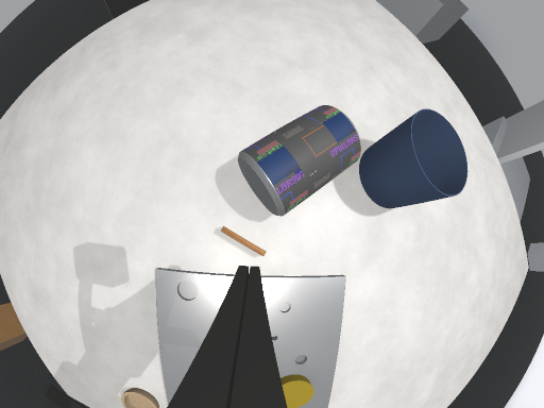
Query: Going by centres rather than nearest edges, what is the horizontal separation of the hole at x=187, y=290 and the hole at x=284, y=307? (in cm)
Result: 10.7 centimeters
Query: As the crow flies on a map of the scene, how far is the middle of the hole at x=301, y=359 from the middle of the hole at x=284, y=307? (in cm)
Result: 7.5 centimeters
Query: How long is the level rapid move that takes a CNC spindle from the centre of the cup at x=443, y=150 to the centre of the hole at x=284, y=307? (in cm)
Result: 21.5 centimeters
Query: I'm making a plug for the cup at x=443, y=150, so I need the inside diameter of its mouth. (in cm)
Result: 9.2 centimeters
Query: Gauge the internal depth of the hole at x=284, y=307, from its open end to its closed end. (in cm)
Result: 0.5 centimeters
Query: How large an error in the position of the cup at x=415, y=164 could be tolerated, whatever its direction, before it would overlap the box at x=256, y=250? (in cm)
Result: 14.6 centimeters
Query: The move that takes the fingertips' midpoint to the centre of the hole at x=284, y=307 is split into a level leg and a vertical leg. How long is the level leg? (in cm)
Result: 7.5 centimeters
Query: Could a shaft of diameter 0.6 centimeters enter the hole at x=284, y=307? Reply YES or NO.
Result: YES
